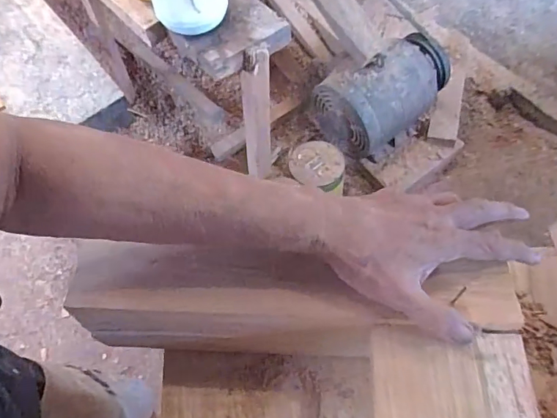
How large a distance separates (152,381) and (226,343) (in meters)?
0.898

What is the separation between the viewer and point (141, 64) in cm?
164.8

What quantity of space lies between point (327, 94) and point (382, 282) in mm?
1047

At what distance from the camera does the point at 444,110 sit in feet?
4.783

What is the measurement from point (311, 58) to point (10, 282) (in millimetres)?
1152

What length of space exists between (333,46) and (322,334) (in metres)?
1.239

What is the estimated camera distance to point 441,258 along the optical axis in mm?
351

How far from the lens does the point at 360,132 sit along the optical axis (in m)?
1.333

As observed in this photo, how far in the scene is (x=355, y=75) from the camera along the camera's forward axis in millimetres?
1287

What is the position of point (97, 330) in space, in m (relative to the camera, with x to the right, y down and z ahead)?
(-0.161, 0.109, 0.409)

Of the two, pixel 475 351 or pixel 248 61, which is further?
pixel 248 61

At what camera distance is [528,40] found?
172.8 centimetres

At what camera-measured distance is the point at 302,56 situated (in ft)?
5.054

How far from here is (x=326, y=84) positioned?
1.323 m

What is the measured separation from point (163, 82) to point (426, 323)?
4.942ft

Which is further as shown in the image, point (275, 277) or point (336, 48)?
point (336, 48)

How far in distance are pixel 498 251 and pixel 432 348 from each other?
93 mm

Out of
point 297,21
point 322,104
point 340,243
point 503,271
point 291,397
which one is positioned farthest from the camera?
point 297,21

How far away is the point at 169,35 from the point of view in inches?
38.66

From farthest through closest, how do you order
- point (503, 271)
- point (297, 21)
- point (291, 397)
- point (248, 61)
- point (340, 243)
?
point (297, 21) > point (248, 61) > point (291, 397) > point (503, 271) > point (340, 243)

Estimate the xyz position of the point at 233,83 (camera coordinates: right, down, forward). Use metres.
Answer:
(-0.162, -0.449, 1.651)

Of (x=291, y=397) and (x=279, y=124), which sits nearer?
(x=291, y=397)

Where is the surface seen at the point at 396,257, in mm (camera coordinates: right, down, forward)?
(85, 35, 335)
